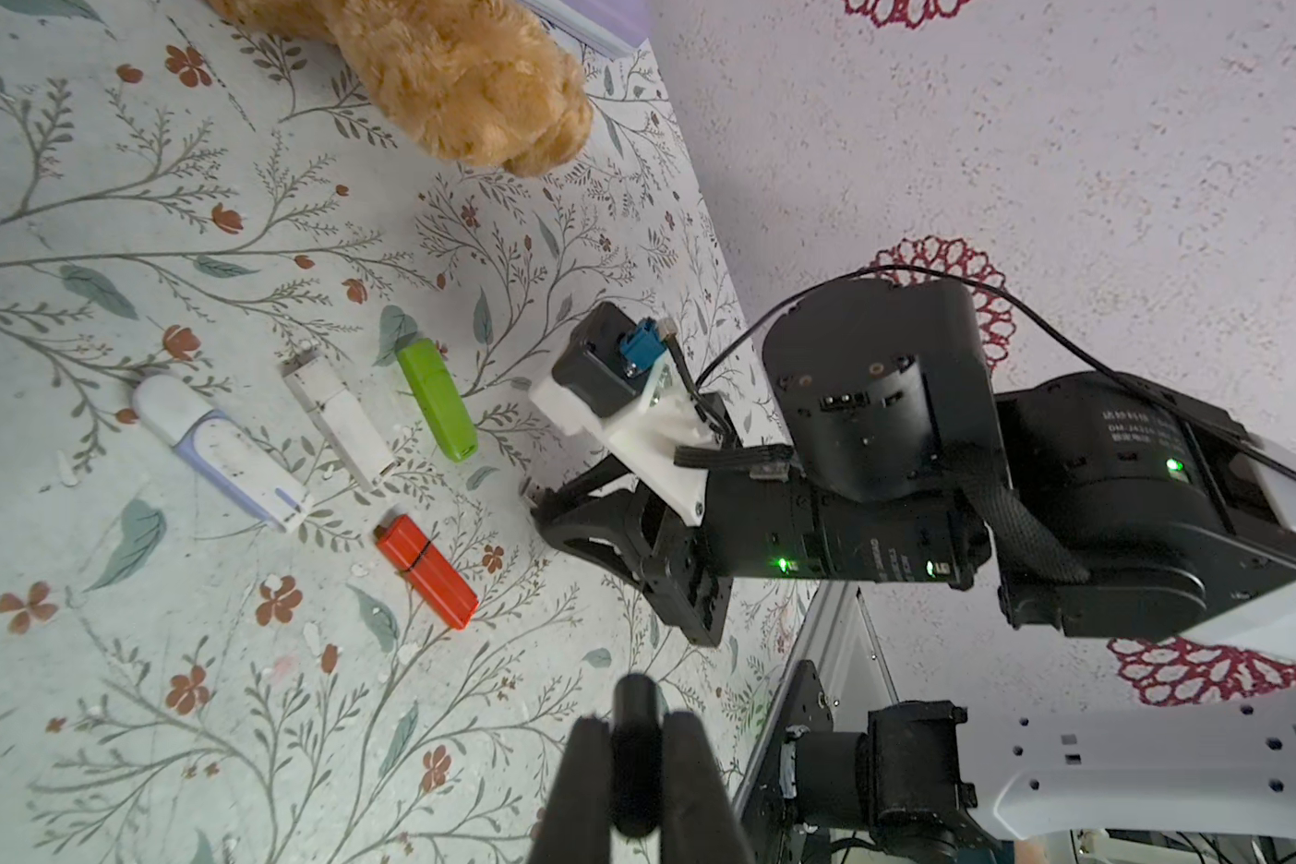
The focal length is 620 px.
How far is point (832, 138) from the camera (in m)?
0.675
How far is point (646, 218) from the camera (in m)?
0.559
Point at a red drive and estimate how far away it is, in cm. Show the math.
Position in the image: (408, 548)
Opposite edges: (389, 527), (470, 618)
Size in the image = √((470 - 389)² + (618 - 527)²) = 122 px
Real size ≈ 5.6 cm
Depth = focal length × real size / size in the image = 620 × 5.6 / 122 = 28.5 cm
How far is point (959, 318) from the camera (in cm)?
19.4
